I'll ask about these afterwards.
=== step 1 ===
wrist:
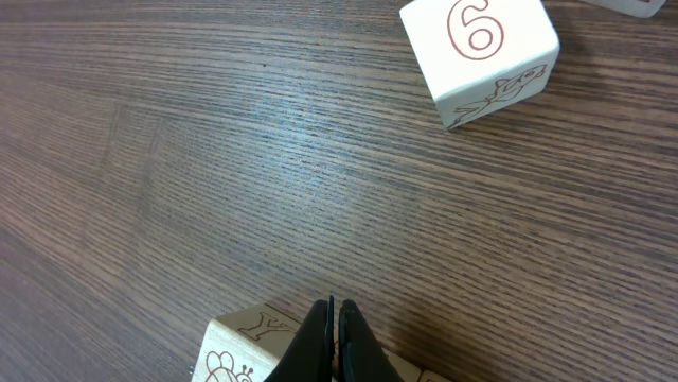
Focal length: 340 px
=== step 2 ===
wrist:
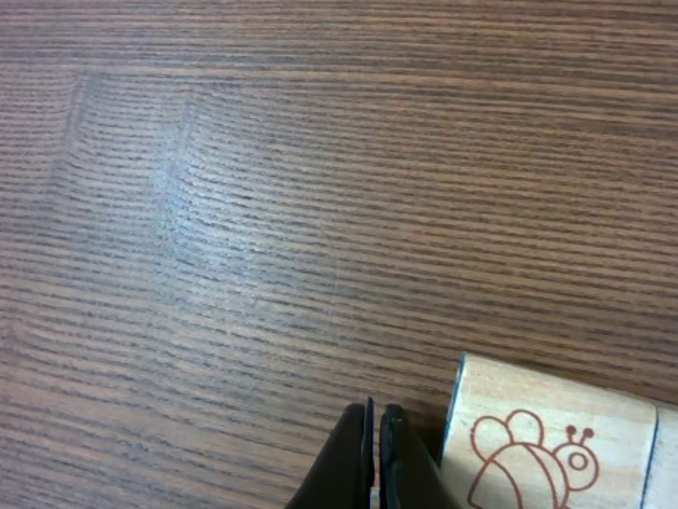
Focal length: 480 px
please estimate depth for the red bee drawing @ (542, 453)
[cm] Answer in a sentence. The camera is separated from the red bee drawing @ (542, 453) by 7.7 cm.
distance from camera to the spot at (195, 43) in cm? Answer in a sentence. The spot at (195, 43) appears at a camera distance of 13.8 cm.
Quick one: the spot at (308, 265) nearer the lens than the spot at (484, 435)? no
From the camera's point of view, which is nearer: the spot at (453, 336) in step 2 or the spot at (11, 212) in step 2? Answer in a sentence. Comparing the spot at (453, 336) in step 2 and the spot at (11, 212) in step 2, the smaller distance from the camera belongs to the spot at (453, 336) in step 2.
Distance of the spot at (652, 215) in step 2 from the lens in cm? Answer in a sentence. From the lens, the spot at (652, 215) in step 2 is about 10.0 cm away.
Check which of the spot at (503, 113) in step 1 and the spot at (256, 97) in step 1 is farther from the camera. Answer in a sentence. Comparing the spot at (256, 97) in step 1 and the spot at (503, 113) in step 1, the more distant object is the spot at (256, 97) in step 1.
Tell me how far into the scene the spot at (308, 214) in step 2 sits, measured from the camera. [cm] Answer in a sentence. Seen from the camera, the spot at (308, 214) in step 2 lies at a depth of 12.0 cm.
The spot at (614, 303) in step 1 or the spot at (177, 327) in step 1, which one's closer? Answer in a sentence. Between the spot at (177, 327) in step 1 and the spot at (614, 303) in step 1, the one more in the foreground is the spot at (614, 303) in step 1.
